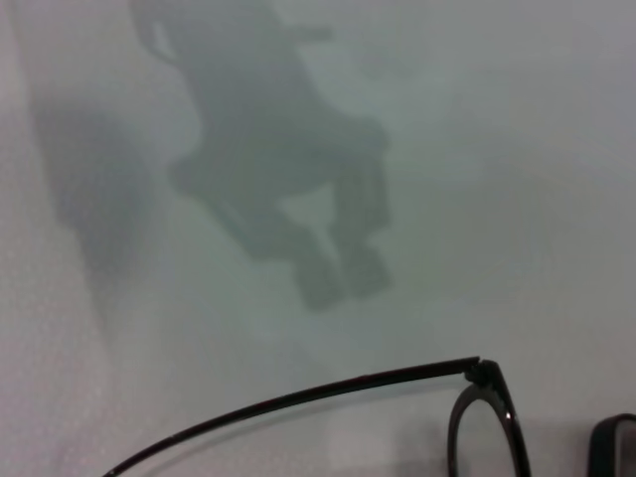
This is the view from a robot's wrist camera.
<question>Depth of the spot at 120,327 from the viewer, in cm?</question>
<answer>22.3 cm or so.</answer>
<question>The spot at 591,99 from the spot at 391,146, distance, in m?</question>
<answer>Close to 0.121 m.</answer>
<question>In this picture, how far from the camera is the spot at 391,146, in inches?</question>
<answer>It's 11.1 in away.</answer>
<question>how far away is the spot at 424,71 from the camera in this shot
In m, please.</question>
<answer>I'd estimate 0.305 m.</answer>
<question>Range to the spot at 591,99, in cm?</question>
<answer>About 32.2 cm from the camera.</answer>
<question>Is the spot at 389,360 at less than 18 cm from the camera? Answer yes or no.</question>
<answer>no</answer>
